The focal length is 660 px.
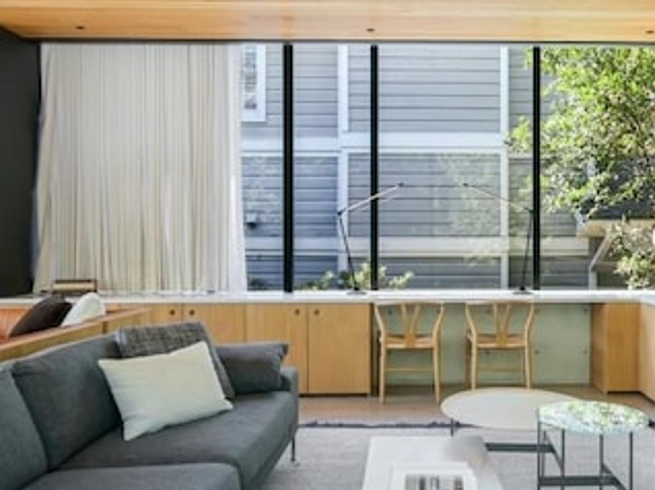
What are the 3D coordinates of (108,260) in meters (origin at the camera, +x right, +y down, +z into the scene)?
(-1.70, 0.12, 5.58)

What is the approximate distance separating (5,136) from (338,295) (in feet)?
8.77

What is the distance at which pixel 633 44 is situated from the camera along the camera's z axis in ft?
15.8

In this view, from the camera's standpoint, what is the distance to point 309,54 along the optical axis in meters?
5.57

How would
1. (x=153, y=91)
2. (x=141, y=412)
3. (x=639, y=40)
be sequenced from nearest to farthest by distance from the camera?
(x=141, y=412) < (x=639, y=40) < (x=153, y=91)

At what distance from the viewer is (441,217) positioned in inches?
217

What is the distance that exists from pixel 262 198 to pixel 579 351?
9.62ft

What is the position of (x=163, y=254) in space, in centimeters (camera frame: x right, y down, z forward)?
(-127, 7, 553)

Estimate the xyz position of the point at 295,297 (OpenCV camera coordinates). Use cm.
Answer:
(-22, 40, 513)

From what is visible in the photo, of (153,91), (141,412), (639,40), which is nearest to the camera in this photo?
(141,412)

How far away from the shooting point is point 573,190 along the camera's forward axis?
17.4 ft

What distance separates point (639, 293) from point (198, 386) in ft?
11.9

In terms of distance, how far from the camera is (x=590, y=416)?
8.50 feet

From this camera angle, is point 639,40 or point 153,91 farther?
point 153,91

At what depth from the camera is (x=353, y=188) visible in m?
5.61

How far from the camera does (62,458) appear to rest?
8.39 ft

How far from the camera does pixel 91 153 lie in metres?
5.57

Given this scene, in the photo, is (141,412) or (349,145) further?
(349,145)

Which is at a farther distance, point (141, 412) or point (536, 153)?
point (536, 153)

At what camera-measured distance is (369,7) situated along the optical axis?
4.28m

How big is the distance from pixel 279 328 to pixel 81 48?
108 inches

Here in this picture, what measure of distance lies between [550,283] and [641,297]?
792mm

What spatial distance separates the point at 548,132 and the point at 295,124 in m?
2.13
